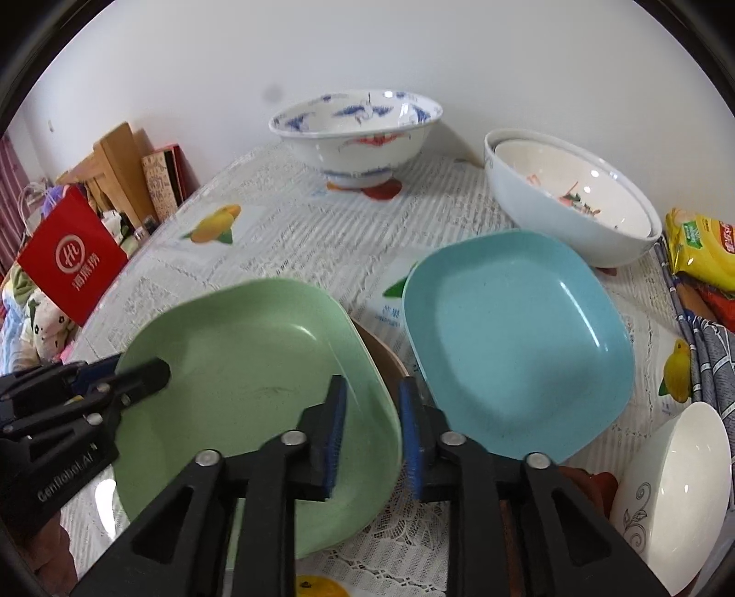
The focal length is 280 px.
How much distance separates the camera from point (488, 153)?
0.640 feet

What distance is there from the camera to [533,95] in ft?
0.727

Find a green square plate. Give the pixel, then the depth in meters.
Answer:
[248, 395], 0.140 meters

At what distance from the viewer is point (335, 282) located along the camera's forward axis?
7.92 inches

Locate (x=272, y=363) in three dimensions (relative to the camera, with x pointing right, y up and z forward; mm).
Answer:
(-56, -28, 149)

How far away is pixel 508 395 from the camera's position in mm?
146

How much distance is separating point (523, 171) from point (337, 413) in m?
0.311

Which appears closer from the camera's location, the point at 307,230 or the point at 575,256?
the point at 575,256

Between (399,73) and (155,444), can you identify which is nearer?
(155,444)

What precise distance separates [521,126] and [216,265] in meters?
0.379

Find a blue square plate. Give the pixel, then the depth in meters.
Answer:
[513, 340], 0.163 meters

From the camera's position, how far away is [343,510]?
0.105 m

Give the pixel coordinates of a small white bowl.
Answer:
[680, 487]

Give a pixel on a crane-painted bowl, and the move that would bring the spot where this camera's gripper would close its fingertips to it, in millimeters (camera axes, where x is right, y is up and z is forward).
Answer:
[358, 133], offset (-13, 178, 62)

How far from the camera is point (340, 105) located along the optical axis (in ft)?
0.953

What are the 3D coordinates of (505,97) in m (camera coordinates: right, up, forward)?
(0.160, 0.261, 0.241)

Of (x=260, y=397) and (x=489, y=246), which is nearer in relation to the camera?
(x=260, y=397)

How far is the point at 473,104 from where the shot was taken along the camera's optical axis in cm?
26.6

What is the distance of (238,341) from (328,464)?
0.360 feet

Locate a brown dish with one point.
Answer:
(383,353)

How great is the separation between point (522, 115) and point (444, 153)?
122 mm

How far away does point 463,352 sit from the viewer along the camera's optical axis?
16.2cm
